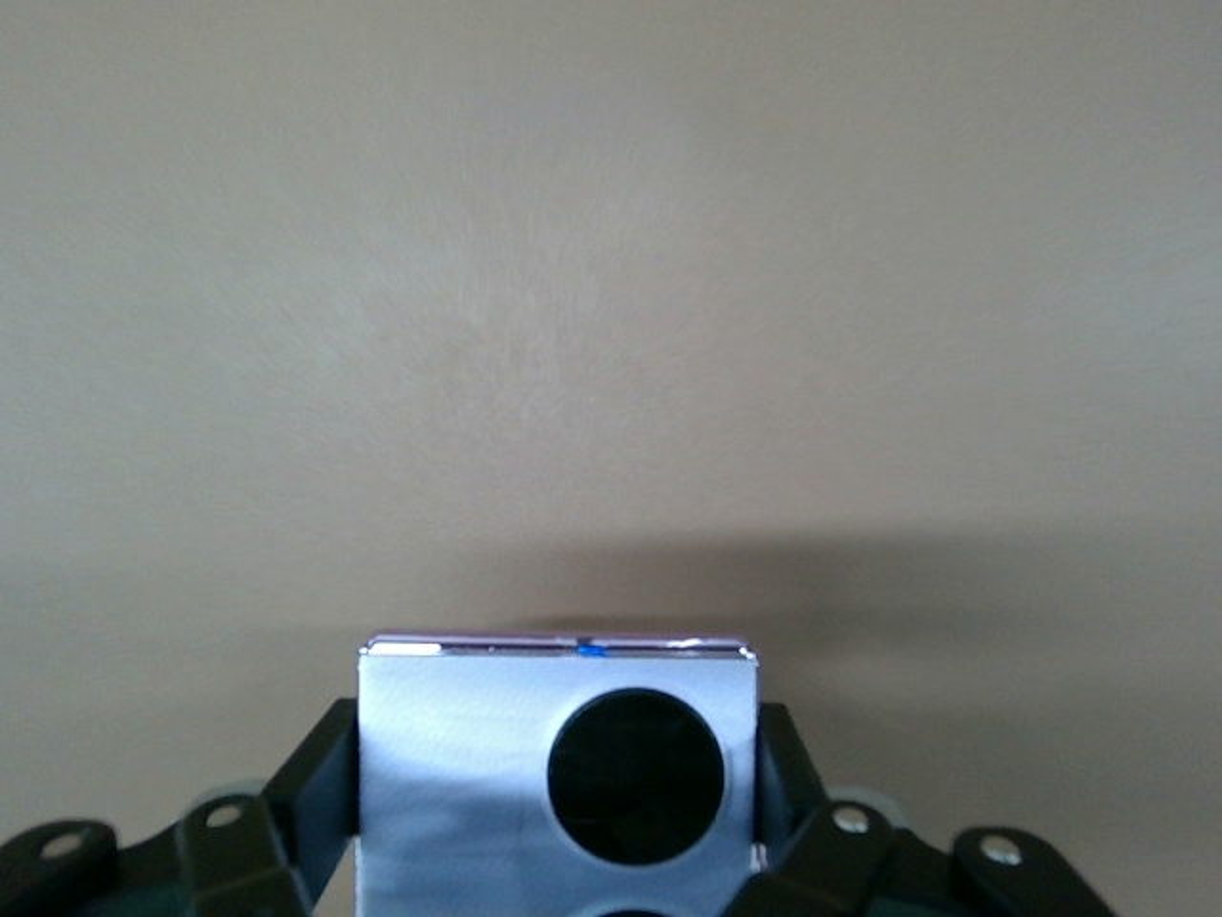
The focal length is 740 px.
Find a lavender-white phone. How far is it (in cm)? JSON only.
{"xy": [556, 767], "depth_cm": 13.3}
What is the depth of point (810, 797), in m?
0.117
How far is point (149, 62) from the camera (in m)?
0.209
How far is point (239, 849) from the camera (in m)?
0.102
